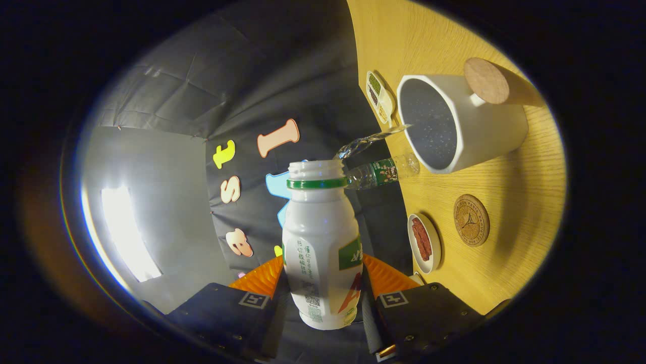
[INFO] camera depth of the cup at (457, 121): 5 cm
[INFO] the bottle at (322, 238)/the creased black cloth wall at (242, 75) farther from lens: the creased black cloth wall
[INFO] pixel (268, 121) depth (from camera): 87 cm
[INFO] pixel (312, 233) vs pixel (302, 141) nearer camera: pixel (312, 233)
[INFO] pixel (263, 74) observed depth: 60 cm
